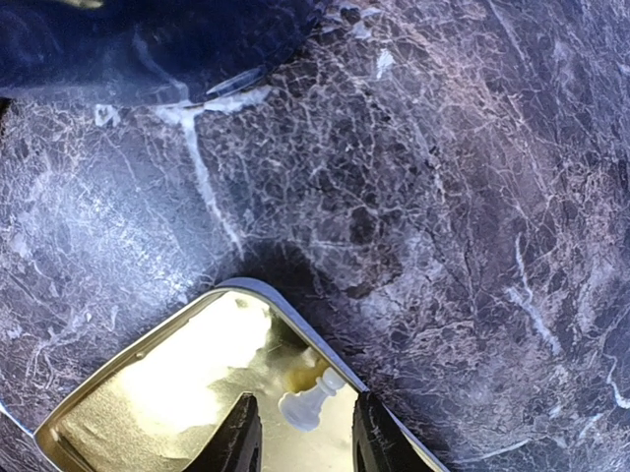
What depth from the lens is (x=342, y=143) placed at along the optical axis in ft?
0.301

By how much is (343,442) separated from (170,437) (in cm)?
7.4

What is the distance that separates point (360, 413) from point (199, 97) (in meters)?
0.099

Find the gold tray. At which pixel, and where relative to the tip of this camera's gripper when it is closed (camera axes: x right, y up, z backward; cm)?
(148, 413), offset (-6.7, -2.3, -2.5)

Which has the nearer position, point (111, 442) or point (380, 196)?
point (380, 196)

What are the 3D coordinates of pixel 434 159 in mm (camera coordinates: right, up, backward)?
(37, 22, -92)

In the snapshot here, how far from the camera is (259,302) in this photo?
0.336 feet

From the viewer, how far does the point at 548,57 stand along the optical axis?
0.081 metres

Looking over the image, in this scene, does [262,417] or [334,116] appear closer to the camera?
[334,116]

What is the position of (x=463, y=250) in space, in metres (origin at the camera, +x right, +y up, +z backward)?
(0.049, -0.004, -0.098)

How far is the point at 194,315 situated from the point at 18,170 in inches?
3.60

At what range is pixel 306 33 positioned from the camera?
84 millimetres

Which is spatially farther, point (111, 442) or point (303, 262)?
point (111, 442)

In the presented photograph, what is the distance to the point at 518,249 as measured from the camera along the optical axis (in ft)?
0.319

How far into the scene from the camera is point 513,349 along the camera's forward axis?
107mm

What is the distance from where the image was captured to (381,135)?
0.297 ft

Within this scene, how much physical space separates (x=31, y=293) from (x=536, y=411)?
0.755 ft

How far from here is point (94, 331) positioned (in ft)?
0.365

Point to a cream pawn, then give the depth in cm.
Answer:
(313, 398), 11.1 cm
